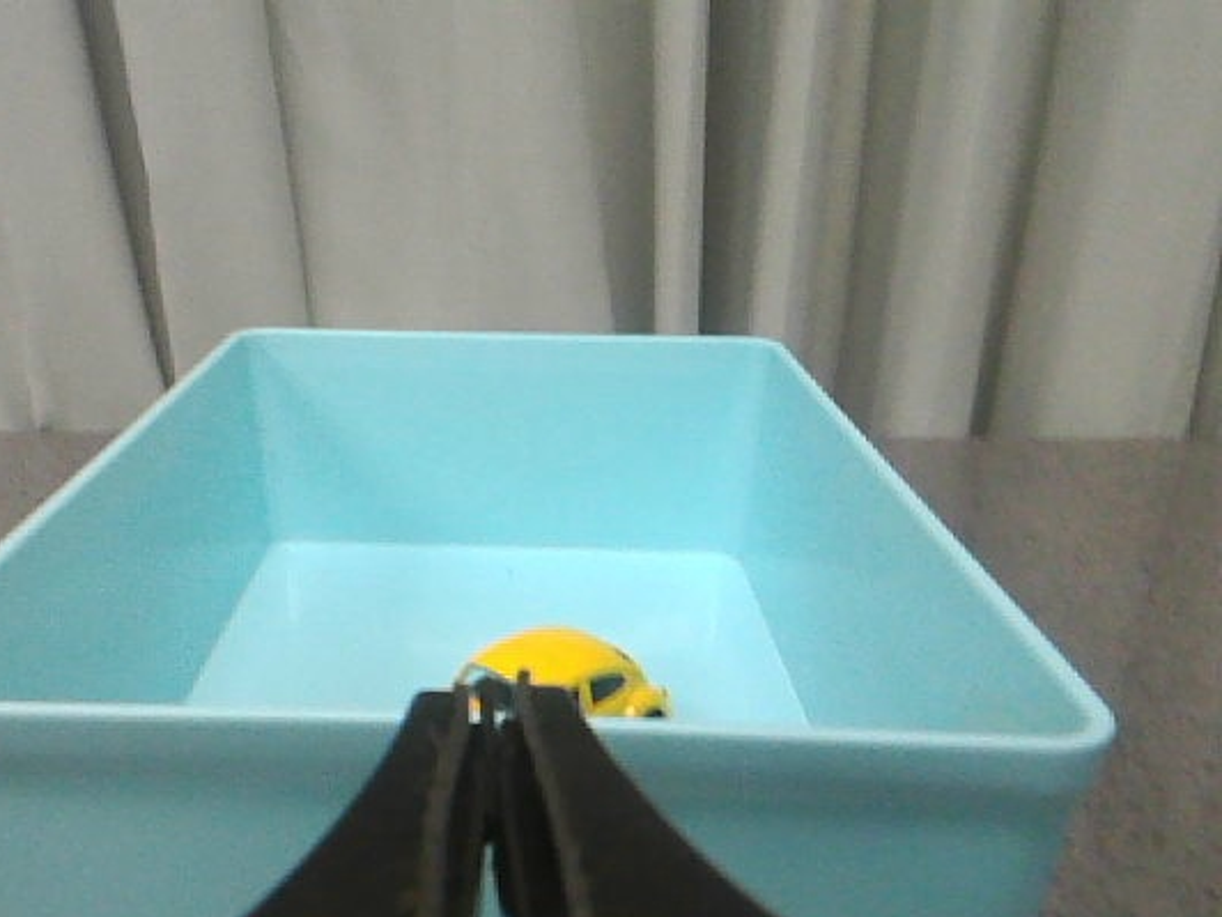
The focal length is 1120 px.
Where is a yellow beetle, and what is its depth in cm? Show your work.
Pixel: (575, 660)
Edge pixels: (486, 648), (665, 691)
Size in pixels = √((665 - 486)² + (691 - 648)²) = 184 px
Real size ≈ 6.3 cm
Distance = focal length × real size / size in pixels = 1120 × 6.3 / 184 = 38.3 cm
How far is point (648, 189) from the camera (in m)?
0.662
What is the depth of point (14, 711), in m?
0.210
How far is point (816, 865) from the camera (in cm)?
21.6
